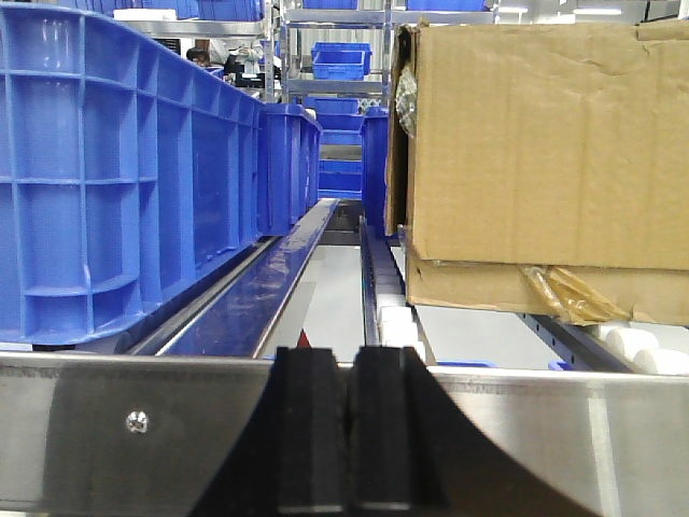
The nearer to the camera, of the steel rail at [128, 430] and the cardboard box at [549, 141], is the steel rail.
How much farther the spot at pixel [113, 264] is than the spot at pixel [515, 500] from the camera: 22 centimeters.
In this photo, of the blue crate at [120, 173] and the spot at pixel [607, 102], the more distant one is the spot at pixel [607, 102].
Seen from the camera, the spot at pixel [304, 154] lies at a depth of 81 centimeters.
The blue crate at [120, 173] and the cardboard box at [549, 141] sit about 27 centimeters from each other.
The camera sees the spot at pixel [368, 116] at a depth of 69 centimeters.
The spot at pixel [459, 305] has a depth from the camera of 38 centimeters.
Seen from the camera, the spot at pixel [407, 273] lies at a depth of 39 centimeters.
